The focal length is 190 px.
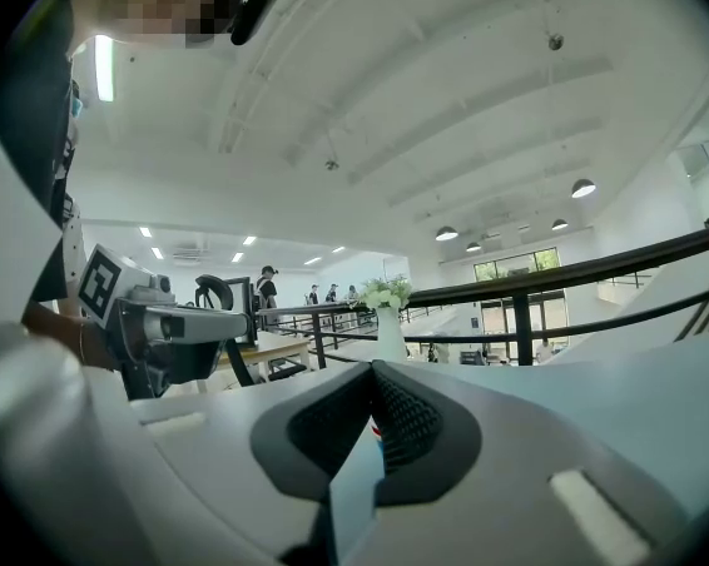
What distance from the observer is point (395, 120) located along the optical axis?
2.448m

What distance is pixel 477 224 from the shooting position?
17.387 ft

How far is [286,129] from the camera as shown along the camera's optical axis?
7.737 feet

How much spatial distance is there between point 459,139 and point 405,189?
191.9cm

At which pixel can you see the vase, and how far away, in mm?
(386,329), 590 mm

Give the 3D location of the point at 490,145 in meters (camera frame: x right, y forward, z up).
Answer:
(2.708, 2.744, 2.787)

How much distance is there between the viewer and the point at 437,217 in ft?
17.858

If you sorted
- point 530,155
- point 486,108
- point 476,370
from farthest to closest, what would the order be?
point 530,155 > point 486,108 > point 476,370

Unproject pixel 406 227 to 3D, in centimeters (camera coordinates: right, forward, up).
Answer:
(164.2, 575.7, 178.0)

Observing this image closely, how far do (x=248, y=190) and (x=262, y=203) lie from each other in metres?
0.319

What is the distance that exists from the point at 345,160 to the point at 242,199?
204.6 cm

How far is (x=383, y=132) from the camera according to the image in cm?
269.0

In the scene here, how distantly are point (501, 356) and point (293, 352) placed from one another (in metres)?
8.133

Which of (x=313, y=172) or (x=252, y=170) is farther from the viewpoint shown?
(x=313, y=172)

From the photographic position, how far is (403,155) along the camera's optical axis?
3.259 metres

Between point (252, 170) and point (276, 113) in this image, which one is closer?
point (276, 113)

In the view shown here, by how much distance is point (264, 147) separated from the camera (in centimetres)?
255.3

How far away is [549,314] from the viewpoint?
183.18 inches
